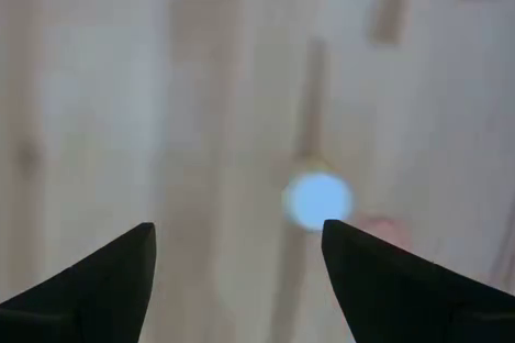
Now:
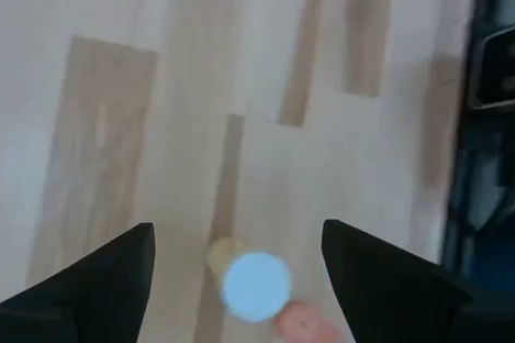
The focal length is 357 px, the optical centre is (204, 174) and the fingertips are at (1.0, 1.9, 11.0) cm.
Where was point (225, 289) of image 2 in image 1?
[296, 203]
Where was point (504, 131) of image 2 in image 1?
out of view
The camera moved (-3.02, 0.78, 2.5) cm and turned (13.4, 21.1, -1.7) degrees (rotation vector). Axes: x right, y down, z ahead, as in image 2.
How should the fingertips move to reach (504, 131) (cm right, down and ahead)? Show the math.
In image 1: out of view, so can't triangulate
Estimated depth ≈ 19.8 cm
Right of the camera ≈ 16.9 cm
Down from the camera ≈ -2.5 cm
From the fingertips = (right, down, depth) - fingertips = (16.9, -2.5, 19.8) - (1.0, 1.9, 11.0) = (15.9, -4.4, 8.8) cm
Would the fingertips close on that exact spot? no
